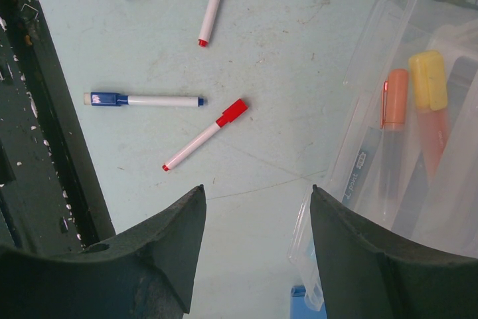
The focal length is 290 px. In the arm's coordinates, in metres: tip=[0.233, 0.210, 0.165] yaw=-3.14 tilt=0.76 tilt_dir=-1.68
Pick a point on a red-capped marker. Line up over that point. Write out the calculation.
Red-capped marker: pixel (238, 109)
Going straight down, the gripper lands at: (242, 155)
Offset right in the picture ≈ -0.005 m
Offset up in the picture ≈ 0.048 m
Picture right, in the arm's axes = (cos(yaw), sin(yaw)) = (cos(-3.14), sin(-3.14)) = (-1.000, -0.002)
Picture up, in the arm's axes = (-sin(yaw), cos(yaw)) = (0.002, -1.000)
Move = offset right × picture right + offset up × picture up = -0.005 × (-1.000, -0.002) + 0.048 × (0.002, -1.000) = (0.005, -0.048) m
Target = tip + move = (0.233, 0.210) + (0.005, -0.048) = (0.238, 0.162) m
Distance to move = √(0.005² + (-0.048)²) = 0.048 m
Lined up before the move (within 0.02 m)? 0.048 ≥ 0.02, so no
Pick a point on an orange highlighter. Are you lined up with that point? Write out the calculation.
Orange highlighter: pixel (427, 61)
Going straight down, the gripper lands at: (242, 155)
Offset right in the picture ≈ 0.134 m
Offset up in the picture ≈ 0.082 m
Picture right, in the arm's axes = (cos(yaw), sin(yaw)) = (cos(-3.14), sin(-3.14)) = (-1.000, -0.002)
Picture up, in the arm's axes = (-sin(yaw), cos(yaw)) = (0.002, -1.000)
Move = offset right × picture right + offset up × picture up = 0.134 × (-1.000, -0.002) + 0.082 × (0.002, -1.000) = (-0.134, -0.082) m
Target = tip + move = (0.233, 0.210) + (-0.134, -0.082) = (0.099, 0.128) m
Distance to move = √((-0.134)² + (-0.082)²) = 0.157 m
Lined up (within 0.02 m)? 0.157 ≥ 0.02, so no
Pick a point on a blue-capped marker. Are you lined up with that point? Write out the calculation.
Blue-capped marker: pixel (99, 99)
Going straight down, the gripper lands at: (242, 155)
Offset right in the picture ≈ -0.136 m
Offset up in the picture ≈ 0.056 m
Picture right, in the arm's axes = (cos(yaw), sin(yaw)) = (cos(-3.14), sin(-3.14)) = (-1.000, -0.002)
Picture up, in the arm's axes = (-sin(yaw), cos(yaw)) = (0.002, -1.000)
Move = offset right × picture right + offset up × picture up = -0.136 × (-1.000, -0.002) + 0.056 × (0.002, -1.000) = (0.136, -0.056) m
Target = tip + move = (0.233, 0.210) + (0.136, -0.056) = (0.369, 0.154) m
Distance to move = √(0.136² + (-0.056)²) = 0.147 m
Lined up (within 0.02 m)? 0.147 ≥ 0.02, so no
